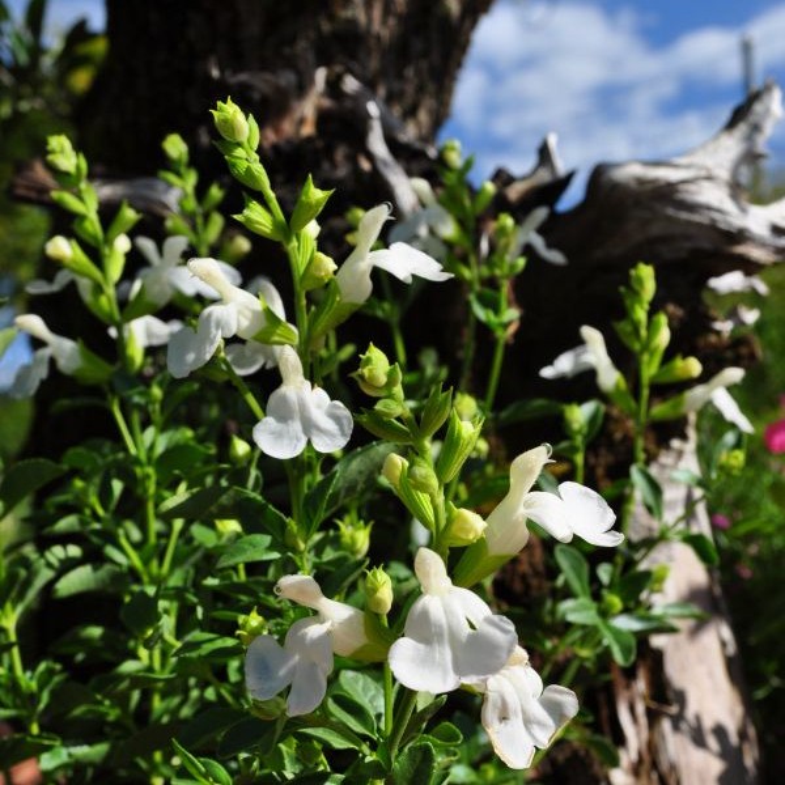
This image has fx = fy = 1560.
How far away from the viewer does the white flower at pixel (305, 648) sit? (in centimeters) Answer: 27.6cm from the camera.
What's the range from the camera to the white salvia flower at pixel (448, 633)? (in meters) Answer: Its depth is about 0.263m.
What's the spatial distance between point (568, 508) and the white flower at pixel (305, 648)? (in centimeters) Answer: Around 5.3cm.
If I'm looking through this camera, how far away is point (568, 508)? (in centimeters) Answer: It's 28.2cm away.
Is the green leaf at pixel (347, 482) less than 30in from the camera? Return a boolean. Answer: True
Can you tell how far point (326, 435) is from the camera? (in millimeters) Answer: Depth: 294mm.
